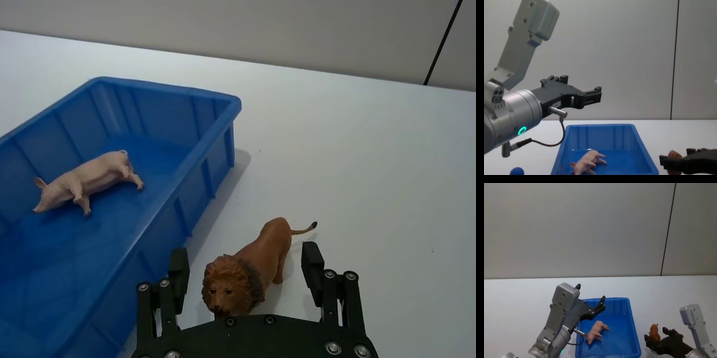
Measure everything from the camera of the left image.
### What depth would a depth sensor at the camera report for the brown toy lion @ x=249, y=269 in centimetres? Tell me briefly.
15.9 centimeters or so.

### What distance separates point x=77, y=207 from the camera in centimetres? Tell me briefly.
The depth is 27.8 centimeters.

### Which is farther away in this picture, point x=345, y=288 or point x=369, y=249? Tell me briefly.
Point x=369, y=249 is further.

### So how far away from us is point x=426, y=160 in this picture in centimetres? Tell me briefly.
Close to 30.1 centimeters.

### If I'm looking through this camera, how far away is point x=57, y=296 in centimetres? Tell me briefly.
Around 21.9 centimeters.

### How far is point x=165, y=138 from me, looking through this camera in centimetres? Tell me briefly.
Around 33.6 centimeters.

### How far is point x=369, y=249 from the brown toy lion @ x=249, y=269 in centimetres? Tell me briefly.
Approximately 12.6 centimeters.

